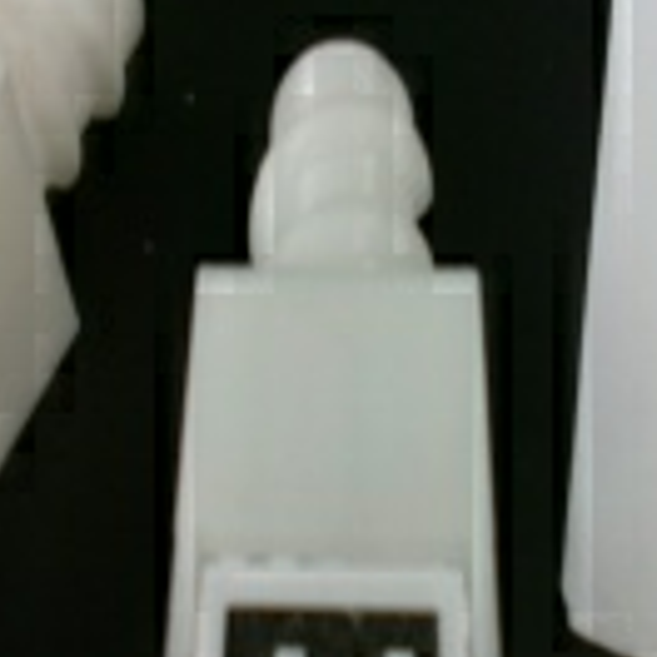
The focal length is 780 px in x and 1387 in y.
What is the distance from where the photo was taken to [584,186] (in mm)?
127

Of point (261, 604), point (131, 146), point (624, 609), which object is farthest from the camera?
point (131, 146)

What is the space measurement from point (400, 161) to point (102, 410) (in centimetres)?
4.8

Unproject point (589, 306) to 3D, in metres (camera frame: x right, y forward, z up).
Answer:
(0.040, 0.119, 0.002)

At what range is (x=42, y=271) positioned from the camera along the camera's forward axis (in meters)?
0.110

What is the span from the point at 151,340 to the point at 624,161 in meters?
0.078

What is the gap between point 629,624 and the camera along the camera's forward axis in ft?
0.334

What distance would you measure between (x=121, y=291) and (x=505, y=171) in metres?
0.062

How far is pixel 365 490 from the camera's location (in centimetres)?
7.4

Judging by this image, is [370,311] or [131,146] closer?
[370,311]

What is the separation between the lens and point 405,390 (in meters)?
0.078

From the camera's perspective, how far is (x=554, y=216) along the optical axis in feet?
0.412

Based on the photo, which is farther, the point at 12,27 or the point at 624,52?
the point at 624,52

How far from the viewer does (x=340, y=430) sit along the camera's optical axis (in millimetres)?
77

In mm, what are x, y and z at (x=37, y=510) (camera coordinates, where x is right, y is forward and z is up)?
(-40, 110, -14)

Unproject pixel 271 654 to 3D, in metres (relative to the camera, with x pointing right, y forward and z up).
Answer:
(-0.005, 0.069, -0.016)

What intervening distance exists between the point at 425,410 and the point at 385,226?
20 mm

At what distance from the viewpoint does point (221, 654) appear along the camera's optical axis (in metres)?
0.069

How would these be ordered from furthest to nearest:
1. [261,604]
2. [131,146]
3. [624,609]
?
[131,146]
[624,609]
[261,604]

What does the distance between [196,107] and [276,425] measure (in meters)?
0.066

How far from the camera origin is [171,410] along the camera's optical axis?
0.378 ft

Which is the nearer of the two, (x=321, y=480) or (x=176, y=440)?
(x=321, y=480)

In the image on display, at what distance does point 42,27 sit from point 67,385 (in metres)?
0.028
